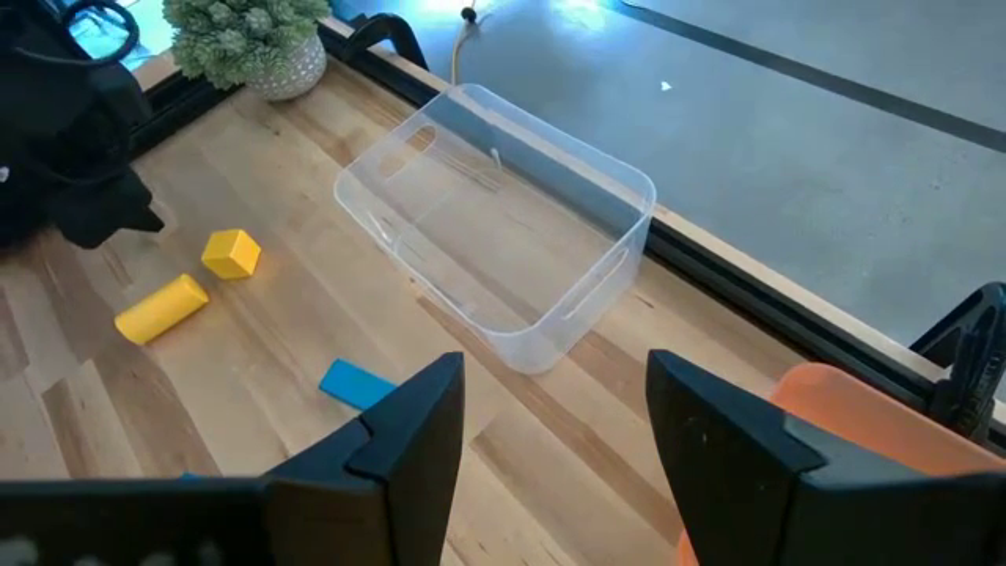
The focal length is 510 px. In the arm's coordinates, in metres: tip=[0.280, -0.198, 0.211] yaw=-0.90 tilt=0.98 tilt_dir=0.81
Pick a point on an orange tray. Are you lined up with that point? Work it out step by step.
Orange tray: pixel (857, 422)
Spot straight below the gripper: (609, 535)
Offset right in the picture ≈ 0.131 m
Offset up in the picture ≈ 0.043 m
Picture right, in the arm's axes = (cos(yaw), sin(yaw)) = (cos(-0.90), sin(-0.90)) = (0.622, -0.783)
Picture up, in the arm's axes = (-sin(yaw), cos(yaw)) = (0.783, 0.622)
Move = offset right × picture right + offset up × picture up = 0.131 × (0.622, -0.783) + 0.043 × (0.783, 0.622) = (0.115, -0.076) m
Target = tip + move = (0.280, -0.198) + (0.115, -0.076) = (0.395, -0.274) m
Length of the move = √(0.115² + (-0.076)²) = 0.138 m
Lined up (within 0.02 m)? 0.138 ≥ 0.02, so no
